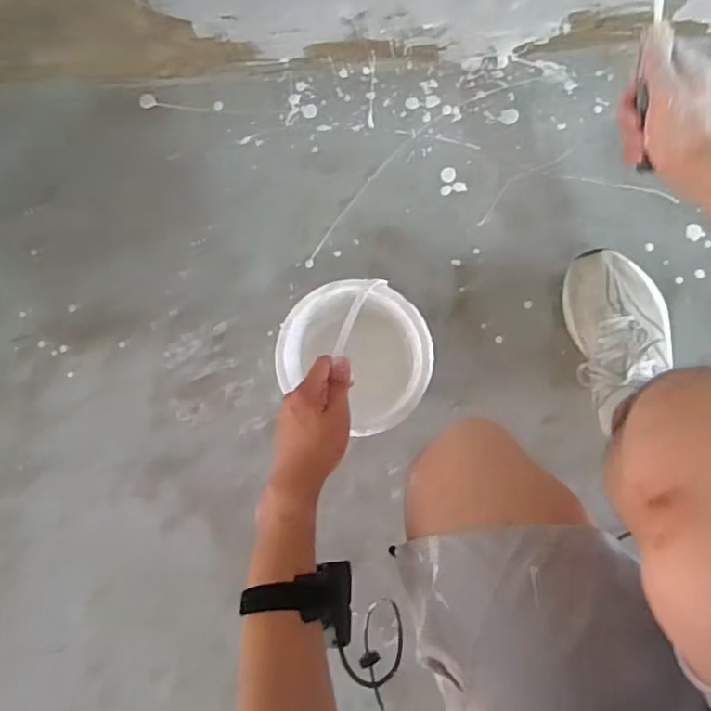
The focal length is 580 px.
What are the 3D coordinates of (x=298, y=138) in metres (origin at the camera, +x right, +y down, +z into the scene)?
(-0.082, -0.312, 0.835)

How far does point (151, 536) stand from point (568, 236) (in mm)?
708

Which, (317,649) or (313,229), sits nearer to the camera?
(317,649)

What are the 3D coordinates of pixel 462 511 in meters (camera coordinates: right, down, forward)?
(0.086, 0.126, 0.466)

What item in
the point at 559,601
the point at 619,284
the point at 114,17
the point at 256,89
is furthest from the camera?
the point at 256,89

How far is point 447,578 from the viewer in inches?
17.98

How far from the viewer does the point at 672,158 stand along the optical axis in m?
0.455

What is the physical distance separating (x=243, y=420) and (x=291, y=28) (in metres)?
0.520

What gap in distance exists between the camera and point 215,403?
0.818m

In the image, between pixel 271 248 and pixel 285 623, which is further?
pixel 271 248

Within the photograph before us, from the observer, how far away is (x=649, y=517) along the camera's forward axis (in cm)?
25.9

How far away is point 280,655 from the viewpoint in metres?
0.425

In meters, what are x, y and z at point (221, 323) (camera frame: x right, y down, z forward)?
(-0.191, -0.046, 0.826)

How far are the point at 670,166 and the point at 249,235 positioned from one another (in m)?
0.557

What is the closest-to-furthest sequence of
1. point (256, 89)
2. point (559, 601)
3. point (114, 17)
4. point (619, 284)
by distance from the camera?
point (559, 601) < point (619, 284) < point (114, 17) < point (256, 89)

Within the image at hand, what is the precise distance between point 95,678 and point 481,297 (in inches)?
30.18

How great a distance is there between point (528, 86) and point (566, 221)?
193mm

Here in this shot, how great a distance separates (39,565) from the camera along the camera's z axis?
888 mm

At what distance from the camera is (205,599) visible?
81.6 cm

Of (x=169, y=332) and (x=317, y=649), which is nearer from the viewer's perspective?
(x=317, y=649)

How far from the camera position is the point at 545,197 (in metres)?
0.769

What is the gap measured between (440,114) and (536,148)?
0.140m

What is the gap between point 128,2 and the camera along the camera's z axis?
71.7cm
